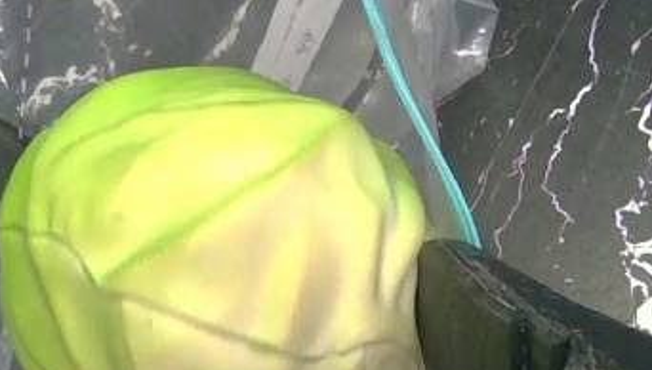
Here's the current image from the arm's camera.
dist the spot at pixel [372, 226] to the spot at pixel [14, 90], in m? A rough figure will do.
0.10 m

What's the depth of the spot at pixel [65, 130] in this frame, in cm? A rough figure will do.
15 cm

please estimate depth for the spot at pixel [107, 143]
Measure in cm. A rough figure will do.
14 cm

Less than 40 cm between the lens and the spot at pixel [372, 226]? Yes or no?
Yes

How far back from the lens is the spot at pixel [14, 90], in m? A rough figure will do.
0.19 m

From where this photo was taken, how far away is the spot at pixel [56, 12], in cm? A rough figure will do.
18 cm

